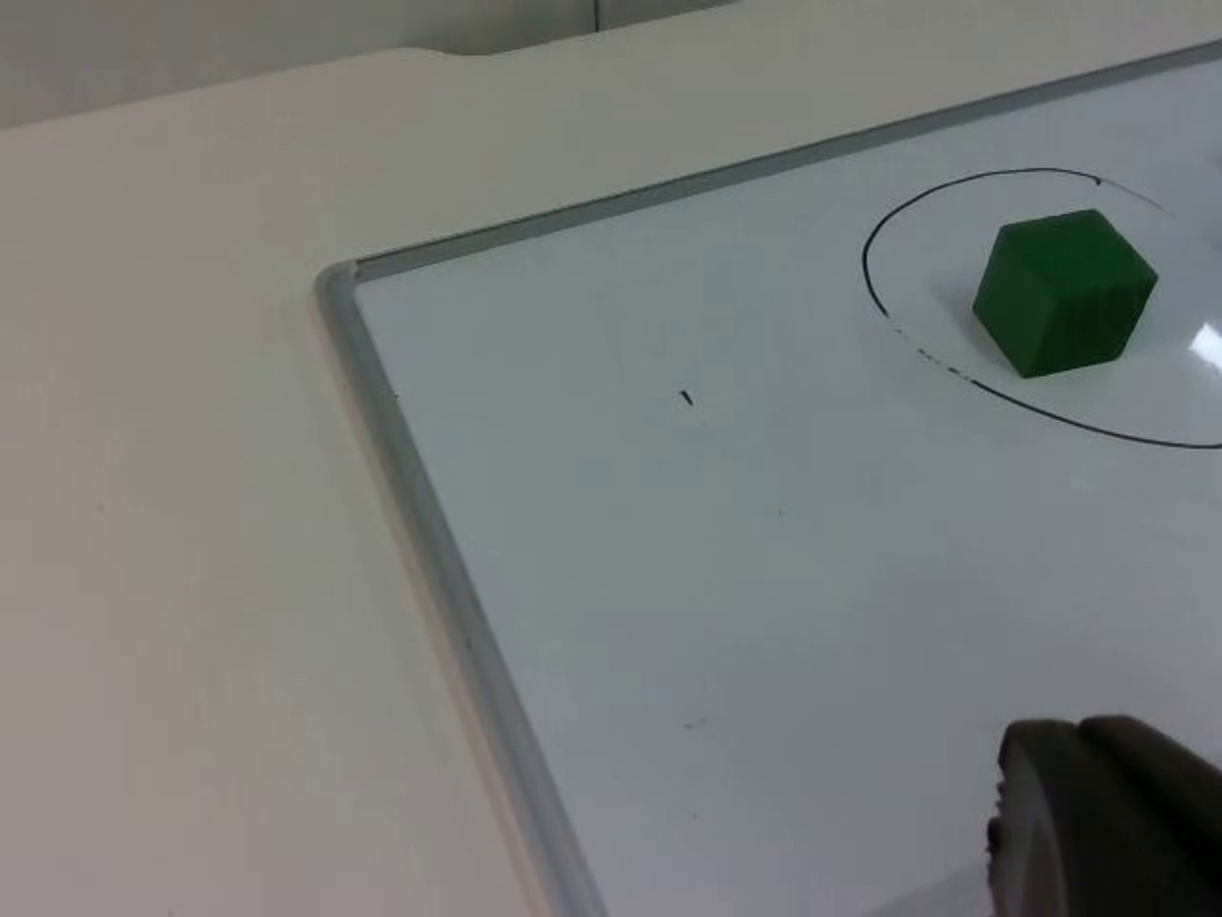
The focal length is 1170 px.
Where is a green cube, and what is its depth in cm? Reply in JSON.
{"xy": [1066, 287], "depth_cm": 49.8}
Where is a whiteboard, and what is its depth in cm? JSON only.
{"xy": [760, 535], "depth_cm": 47.5}
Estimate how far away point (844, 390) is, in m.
0.53
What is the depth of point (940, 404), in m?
0.52
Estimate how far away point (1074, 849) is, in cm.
9.2
